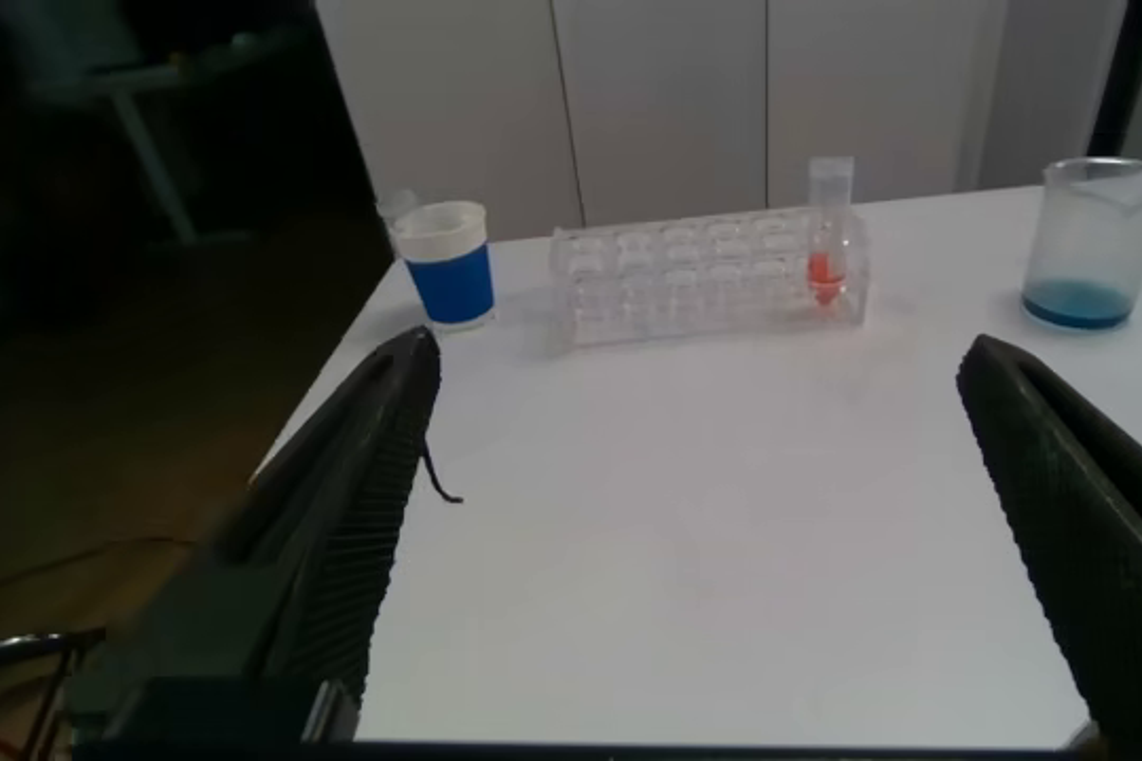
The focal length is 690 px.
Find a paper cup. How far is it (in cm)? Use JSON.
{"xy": [438, 233], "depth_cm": 53.1}
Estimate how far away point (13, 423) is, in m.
2.018
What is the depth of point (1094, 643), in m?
0.086
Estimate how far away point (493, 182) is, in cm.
135.7
